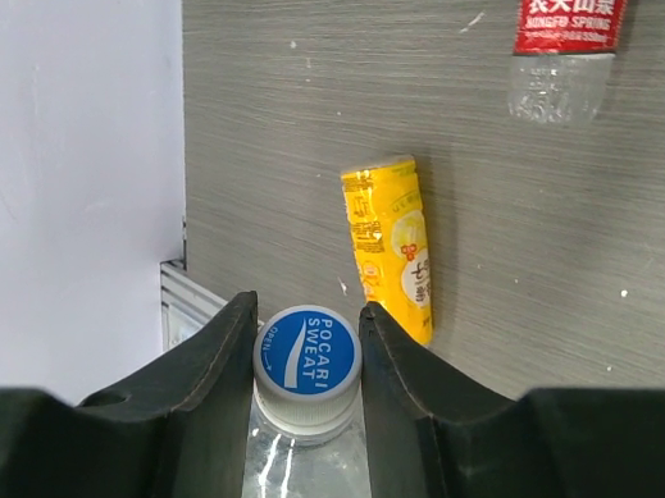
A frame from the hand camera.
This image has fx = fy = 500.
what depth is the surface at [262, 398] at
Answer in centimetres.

It's about 13.0 centimetres away.

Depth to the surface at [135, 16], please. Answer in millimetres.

Its depth is about 684 millimetres.

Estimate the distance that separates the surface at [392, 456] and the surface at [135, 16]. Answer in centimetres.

75.5 centimetres or so.

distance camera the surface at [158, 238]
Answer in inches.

Around 32.3 inches.

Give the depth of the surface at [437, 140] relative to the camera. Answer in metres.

The depth is 0.448 metres.

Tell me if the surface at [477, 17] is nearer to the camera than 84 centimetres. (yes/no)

yes

